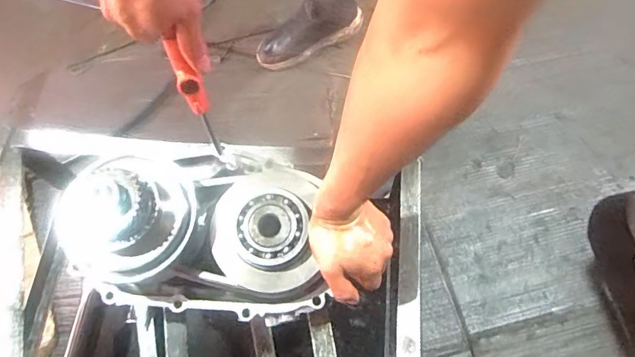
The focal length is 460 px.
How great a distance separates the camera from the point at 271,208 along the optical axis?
507 millimetres

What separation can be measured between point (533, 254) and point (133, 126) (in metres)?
0.925

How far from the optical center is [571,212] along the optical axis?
998mm

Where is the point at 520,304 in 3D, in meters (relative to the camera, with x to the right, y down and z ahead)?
(0.406, 0.251, 0.921)

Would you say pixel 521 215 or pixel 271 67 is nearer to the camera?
pixel 521 215

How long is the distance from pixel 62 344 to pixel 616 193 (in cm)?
120.3

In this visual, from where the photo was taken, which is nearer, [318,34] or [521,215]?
[521,215]

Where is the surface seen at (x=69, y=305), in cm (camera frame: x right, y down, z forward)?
(-49.9, 25.5, 92.7)

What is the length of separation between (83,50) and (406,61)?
1.135m

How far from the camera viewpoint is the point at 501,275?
0.930m

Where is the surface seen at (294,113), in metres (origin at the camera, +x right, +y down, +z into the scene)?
(-0.054, -0.151, 1.074)

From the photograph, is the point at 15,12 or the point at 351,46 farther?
the point at 15,12

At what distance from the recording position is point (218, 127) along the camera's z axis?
109.4cm

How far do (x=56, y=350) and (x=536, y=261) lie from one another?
38.00 inches

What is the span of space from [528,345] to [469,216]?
27.1 centimetres

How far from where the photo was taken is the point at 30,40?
1.217 meters

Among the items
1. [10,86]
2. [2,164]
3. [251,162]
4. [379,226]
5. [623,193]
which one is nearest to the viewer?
[379,226]

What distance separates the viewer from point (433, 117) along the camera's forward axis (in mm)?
301

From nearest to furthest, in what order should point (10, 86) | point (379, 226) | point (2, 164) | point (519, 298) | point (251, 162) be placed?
point (379, 226) < point (251, 162) < point (2, 164) < point (519, 298) < point (10, 86)

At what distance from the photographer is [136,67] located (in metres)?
1.217

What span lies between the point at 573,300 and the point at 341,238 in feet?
2.216

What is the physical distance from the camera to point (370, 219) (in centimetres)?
49.5

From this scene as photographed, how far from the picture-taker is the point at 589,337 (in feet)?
2.923
